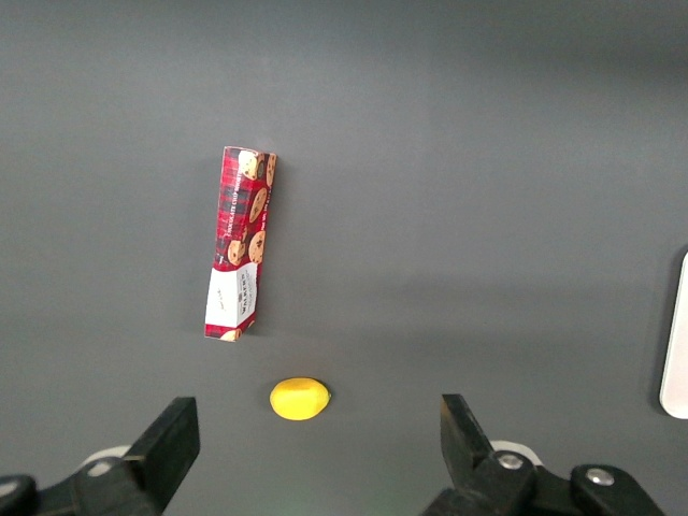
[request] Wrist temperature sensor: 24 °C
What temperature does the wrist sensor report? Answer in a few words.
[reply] 24 °C
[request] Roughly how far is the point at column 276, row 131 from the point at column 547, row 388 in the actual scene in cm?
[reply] That's roughly 52.8 cm.
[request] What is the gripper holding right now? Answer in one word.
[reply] Nothing
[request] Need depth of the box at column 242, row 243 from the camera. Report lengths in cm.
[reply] I'd estimate 49.2 cm.
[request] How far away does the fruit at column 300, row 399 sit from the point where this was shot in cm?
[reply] Roughly 56.3 cm.
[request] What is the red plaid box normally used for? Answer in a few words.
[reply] Packaging cookies
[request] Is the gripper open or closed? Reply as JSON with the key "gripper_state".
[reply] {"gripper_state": "open"}
